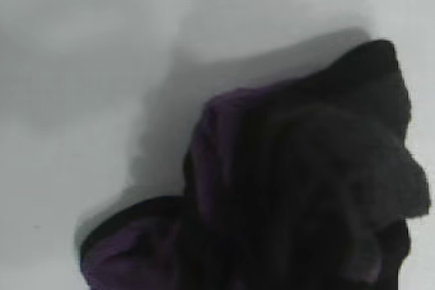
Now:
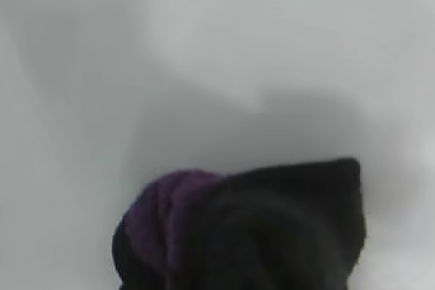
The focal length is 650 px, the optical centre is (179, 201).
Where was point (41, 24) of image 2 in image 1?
out of view
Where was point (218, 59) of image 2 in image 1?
out of view
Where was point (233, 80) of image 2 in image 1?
out of view
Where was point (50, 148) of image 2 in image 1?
out of view
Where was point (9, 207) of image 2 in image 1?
out of view
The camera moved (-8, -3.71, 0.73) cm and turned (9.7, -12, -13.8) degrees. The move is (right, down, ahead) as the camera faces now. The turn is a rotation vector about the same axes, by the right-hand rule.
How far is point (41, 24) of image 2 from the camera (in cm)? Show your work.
In image 1: out of view, so can't triangulate
Estimated depth ≈ 17.9 cm
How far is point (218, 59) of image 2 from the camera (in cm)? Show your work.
In image 1: out of view, so can't triangulate
Estimated depth ≈ 16.9 cm
